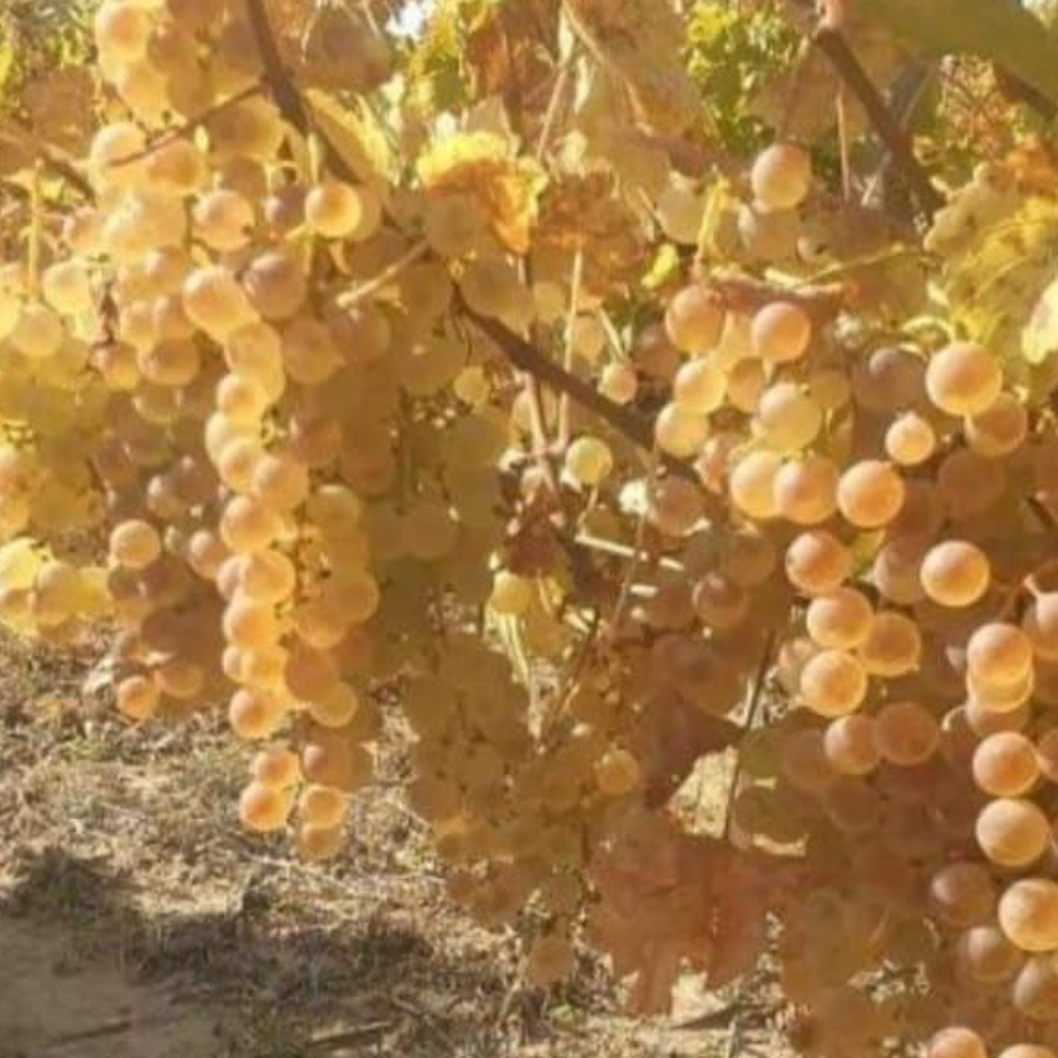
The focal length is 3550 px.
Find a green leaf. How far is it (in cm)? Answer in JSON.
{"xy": [1023, 256], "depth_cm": 83.0}
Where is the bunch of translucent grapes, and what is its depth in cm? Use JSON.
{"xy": [997, 758], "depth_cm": 82.5}
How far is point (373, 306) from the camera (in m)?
0.887
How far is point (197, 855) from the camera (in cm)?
307.1
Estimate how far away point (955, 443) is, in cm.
84.3
